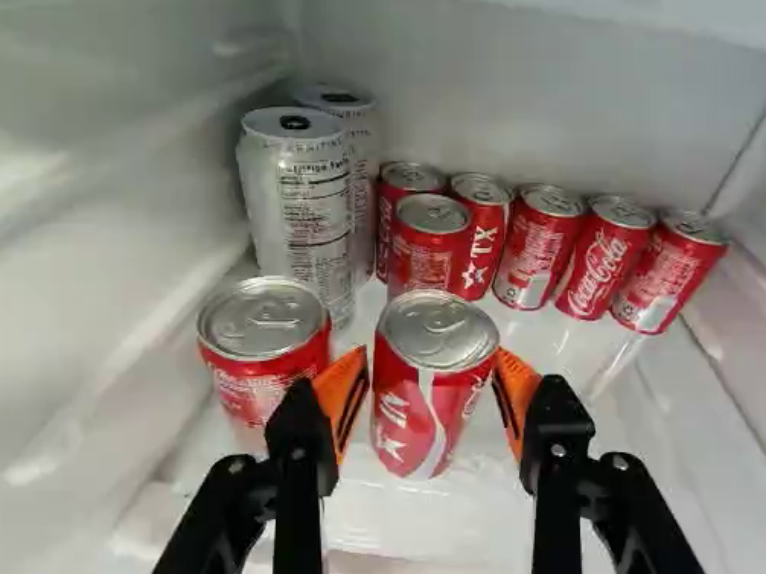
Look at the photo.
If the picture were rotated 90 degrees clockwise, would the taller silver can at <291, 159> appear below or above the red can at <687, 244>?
above
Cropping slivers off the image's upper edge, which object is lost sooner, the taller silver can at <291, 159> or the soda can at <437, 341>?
the taller silver can
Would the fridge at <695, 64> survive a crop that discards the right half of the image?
no
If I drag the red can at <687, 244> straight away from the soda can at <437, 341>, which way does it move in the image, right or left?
right
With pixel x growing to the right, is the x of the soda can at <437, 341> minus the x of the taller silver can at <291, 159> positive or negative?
positive
